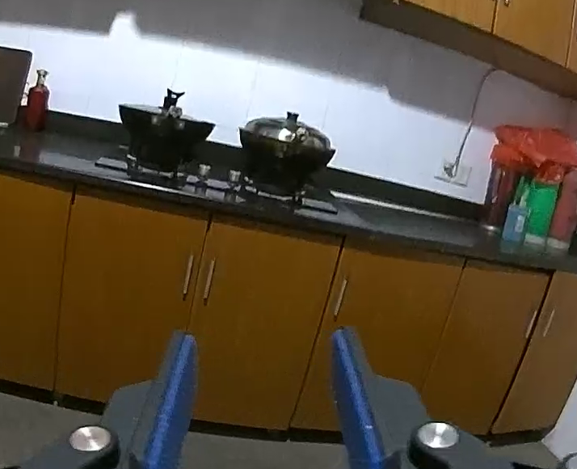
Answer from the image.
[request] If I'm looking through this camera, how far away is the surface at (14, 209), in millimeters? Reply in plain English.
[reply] The surface at (14, 209) sits 1221mm from the camera.
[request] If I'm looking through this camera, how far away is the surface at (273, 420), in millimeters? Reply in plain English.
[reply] The surface at (273, 420) sits 1546mm from the camera.
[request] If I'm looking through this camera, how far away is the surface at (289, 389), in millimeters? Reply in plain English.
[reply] The surface at (289, 389) sits 1520mm from the camera.
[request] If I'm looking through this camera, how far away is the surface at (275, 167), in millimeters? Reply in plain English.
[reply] The surface at (275, 167) sits 1550mm from the camera.
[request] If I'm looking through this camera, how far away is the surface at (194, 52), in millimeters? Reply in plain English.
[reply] The surface at (194, 52) sits 1748mm from the camera.
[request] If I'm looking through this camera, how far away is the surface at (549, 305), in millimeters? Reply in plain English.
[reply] The surface at (549, 305) sits 1615mm from the camera.
